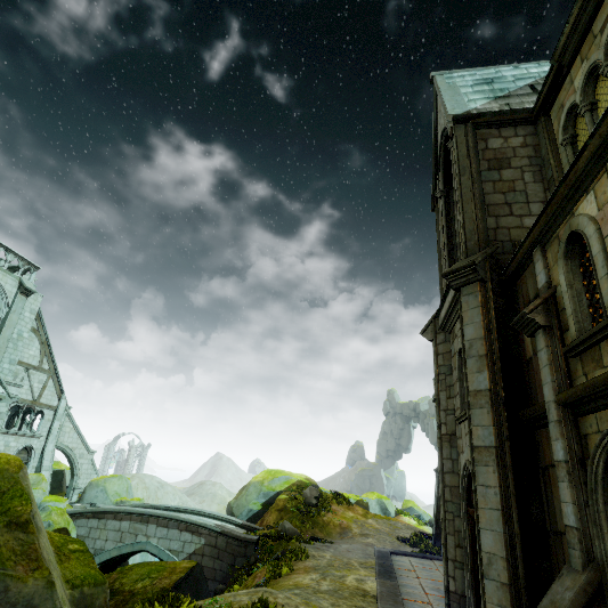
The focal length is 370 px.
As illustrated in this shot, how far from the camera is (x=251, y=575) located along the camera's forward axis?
15064mm

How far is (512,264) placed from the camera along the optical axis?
909 centimetres

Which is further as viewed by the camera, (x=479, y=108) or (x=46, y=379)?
(x=46, y=379)

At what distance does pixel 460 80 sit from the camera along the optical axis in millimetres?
15073

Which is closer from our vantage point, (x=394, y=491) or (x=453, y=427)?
(x=453, y=427)

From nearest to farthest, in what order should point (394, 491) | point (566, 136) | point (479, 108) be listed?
point (566, 136) < point (479, 108) < point (394, 491)

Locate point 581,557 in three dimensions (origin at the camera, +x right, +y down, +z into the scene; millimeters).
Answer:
(4261, 3919, 5551)

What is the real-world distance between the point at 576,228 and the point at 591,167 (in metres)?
1.01

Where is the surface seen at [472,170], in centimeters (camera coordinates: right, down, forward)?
(497, -389, 1122)

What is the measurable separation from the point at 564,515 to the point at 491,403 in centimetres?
238

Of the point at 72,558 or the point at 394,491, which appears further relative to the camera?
the point at 394,491

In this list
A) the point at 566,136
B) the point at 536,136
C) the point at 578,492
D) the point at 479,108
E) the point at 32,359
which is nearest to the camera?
the point at 578,492

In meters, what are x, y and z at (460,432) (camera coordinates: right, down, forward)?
(4.57, 3.82, 10.67)

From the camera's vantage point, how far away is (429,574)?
14179 mm

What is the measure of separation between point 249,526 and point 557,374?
19.9m

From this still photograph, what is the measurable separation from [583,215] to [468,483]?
7.20m

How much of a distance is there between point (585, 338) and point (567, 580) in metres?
3.81

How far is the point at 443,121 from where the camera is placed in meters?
14.6

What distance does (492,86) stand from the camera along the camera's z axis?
14.2 meters

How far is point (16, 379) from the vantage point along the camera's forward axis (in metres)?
23.9

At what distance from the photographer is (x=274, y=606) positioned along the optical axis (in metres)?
7.64

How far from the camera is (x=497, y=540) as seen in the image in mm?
6958

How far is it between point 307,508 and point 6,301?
21340 mm
